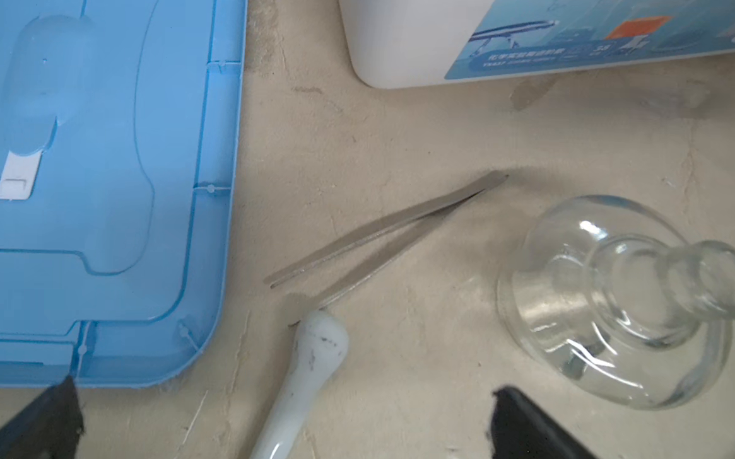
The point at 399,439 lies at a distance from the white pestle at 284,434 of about 0.054 meters.
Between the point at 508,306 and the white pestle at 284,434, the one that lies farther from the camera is the point at 508,306.
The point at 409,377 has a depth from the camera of 0.221 meters.
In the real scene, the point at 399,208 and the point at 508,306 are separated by 0.070 meters, point to point.
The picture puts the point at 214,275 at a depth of 0.211 meters.
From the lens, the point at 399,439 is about 0.214 meters away.
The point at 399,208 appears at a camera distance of 0.242 meters.
